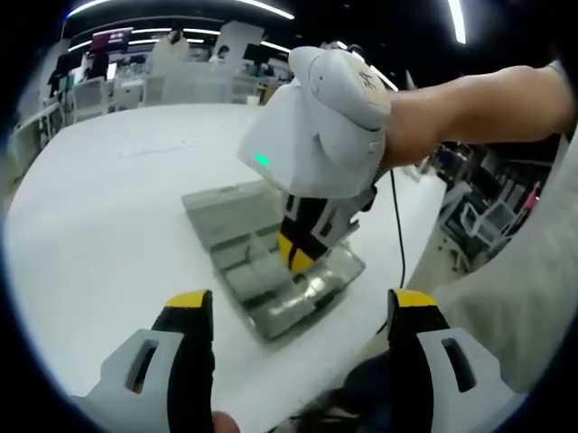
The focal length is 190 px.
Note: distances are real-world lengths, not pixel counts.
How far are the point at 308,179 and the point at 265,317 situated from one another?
0.18 meters

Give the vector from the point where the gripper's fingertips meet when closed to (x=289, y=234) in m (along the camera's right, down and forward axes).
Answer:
(-0.005, -0.027, 0.063)

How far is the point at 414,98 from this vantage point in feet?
0.33

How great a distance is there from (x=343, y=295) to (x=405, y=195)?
0.54 m

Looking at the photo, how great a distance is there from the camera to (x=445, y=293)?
1.37 meters

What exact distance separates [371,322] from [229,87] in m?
1.33

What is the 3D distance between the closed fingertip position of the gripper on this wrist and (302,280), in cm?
13.2

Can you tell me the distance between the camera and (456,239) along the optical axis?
2.17m

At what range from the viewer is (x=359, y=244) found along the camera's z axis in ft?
1.12

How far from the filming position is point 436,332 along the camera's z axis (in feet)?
0.18

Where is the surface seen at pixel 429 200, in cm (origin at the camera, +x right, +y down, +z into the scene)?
(59.4, -4.1, 71.6)

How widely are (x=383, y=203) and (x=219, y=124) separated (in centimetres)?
63.9

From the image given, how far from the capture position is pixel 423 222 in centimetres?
51.6

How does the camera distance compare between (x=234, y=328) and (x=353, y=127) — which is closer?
(x=353, y=127)

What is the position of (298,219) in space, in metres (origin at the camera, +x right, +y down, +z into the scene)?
(0.001, 0.009, 0.176)

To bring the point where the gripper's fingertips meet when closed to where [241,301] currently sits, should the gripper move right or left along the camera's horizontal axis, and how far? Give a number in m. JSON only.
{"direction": "left", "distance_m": 0.062}

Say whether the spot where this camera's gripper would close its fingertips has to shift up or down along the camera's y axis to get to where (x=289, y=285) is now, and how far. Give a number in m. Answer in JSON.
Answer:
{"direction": "down", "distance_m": 0.048}

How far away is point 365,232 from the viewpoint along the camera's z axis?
0.38 m

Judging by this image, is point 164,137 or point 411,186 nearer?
point 164,137

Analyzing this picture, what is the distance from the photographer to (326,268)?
276 millimetres

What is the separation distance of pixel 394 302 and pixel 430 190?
3.395 feet

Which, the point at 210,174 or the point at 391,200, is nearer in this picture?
the point at 210,174

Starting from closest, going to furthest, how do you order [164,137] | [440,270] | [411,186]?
[164,137]
[411,186]
[440,270]

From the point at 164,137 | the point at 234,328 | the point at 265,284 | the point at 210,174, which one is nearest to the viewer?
the point at 234,328

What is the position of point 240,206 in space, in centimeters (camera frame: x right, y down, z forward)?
(-9.2, -0.6, 30.3)

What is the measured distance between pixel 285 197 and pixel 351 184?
0.09 meters

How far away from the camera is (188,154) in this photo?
40.8 cm
